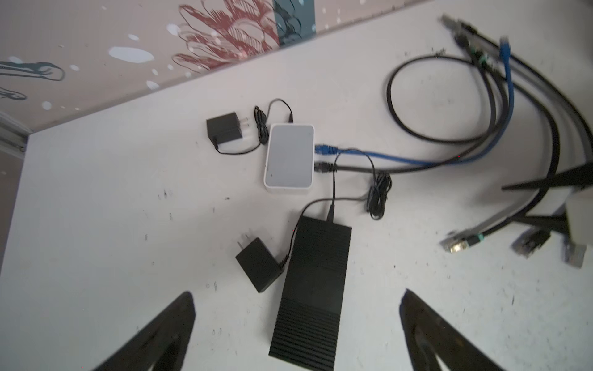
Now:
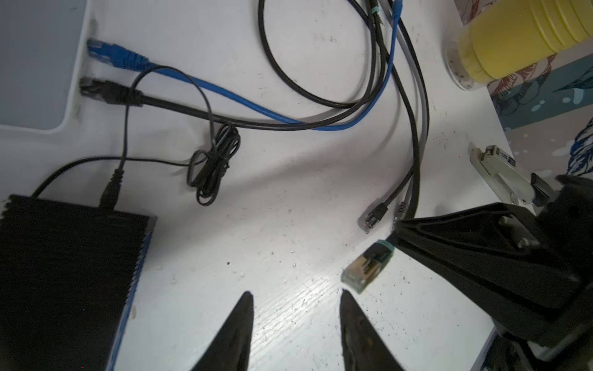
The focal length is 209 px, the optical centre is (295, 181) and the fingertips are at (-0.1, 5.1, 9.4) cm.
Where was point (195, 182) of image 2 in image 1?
[369, 208]
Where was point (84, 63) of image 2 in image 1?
[314, 156]
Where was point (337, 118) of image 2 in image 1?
[466, 152]
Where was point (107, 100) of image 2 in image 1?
[323, 171]
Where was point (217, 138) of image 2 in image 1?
[377, 182]
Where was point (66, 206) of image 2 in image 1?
[317, 220]
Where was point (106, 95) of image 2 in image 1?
[322, 169]
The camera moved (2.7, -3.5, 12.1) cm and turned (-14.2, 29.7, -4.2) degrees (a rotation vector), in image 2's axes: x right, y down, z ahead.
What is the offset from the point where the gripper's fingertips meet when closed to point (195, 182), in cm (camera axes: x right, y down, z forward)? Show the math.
Match in image 1: (369, 208)
Lens distortion: small
Without the rotation = (369, 208) rotated by (14.2, -29.7, 4.2) degrees = (257, 156)
Shift in x = 257 - 195 = 62 px
Pixels from centre = 257 - 295 = -38 px
Depth = (focal length * move right - pixels from centre * move ahead) / shift = (209 * 2.7 - (-38) * 12.1) / 62 = (564.3 - (-459.8)) / 62 = 1024.1 / 62 = 16.5 cm
Right of the camera = (x - centre x) * depth / focal length = (195 - 295) * 16.5 / 209 = -7.9 cm
Down from the camera = (y - centre y) * depth / focal length = (182 - 181) * 16.5 / 209 = 0.1 cm
From the fingertips = (right, down, depth) - fingertips = (-7.9, 0.1, 16.5) - (-0.1, 5.1, 9.4) = (-7.8, -5.0, 7.1) cm
Between the fingers? no
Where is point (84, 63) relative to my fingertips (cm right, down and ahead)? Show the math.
Match in image 1: (314, 156)
Lens distortion: small
Without the rotation = (314, 156) rotated by (14.2, -29.7, 4.2) degrees = (201, 92)
Shift in x = 201 - 84 = 117 px
Pixels from centre = 201 - 295 = -94 px
Depth = (focal length * move right - pixels from centre * move ahead) / shift = (209 * 2.7 - (-94) * 12.1) / 117 = (564.3 - (-1137.4)) / 117 = 1701.7 / 117 = 14.5 cm
Right of the camera ≈ -14.7 cm
Down from the camera ≈ -7.7 cm
From the fingertips = (right, down, depth) - fingertips = (-14.7, -7.7, 14.5) - (-0.1, 5.1, 9.4) = (-14.6, -12.8, 5.1) cm
Between the fingers? no
